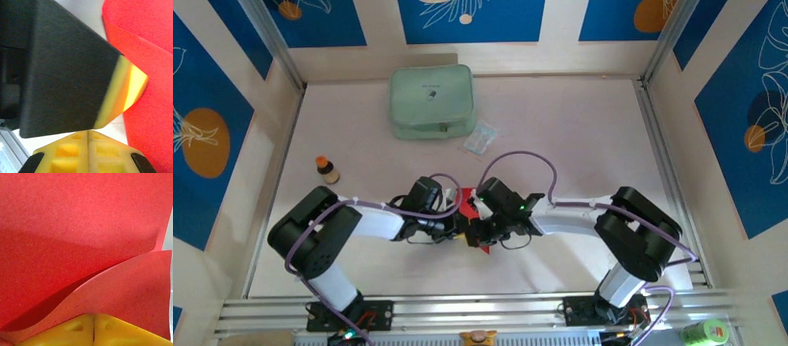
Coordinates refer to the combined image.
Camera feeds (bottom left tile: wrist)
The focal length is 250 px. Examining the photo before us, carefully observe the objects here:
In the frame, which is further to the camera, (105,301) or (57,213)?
(105,301)

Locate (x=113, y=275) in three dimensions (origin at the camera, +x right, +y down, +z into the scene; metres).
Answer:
(0.010, 0.006, 0.097)

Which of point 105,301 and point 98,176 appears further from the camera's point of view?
point 105,301

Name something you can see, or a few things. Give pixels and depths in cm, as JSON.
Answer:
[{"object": "red paper", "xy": [58, 189], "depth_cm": 6.4}]

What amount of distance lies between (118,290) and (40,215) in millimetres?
52

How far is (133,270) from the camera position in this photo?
0.351ft

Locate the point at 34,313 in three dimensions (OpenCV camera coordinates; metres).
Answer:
(-0.015, 0.015, 0.075)

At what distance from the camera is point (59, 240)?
0.071 meters

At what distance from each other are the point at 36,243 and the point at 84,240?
0.061ft

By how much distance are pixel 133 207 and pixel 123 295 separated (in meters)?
0.037

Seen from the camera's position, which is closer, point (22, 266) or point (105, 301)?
point (22, 266)

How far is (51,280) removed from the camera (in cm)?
7.5

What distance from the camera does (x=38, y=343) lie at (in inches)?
2.86

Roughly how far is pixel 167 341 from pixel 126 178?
53mm

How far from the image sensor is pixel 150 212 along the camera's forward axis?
105 mm

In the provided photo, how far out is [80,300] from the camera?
0.286ft

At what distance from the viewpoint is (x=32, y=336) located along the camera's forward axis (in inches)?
3.02

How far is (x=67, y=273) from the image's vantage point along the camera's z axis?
0.261ft
